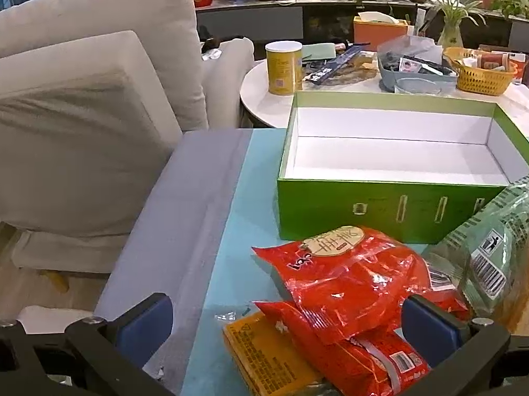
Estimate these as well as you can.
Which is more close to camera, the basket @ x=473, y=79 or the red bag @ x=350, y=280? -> the red bag
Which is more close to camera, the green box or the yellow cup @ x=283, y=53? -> the green box
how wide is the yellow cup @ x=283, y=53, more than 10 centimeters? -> no
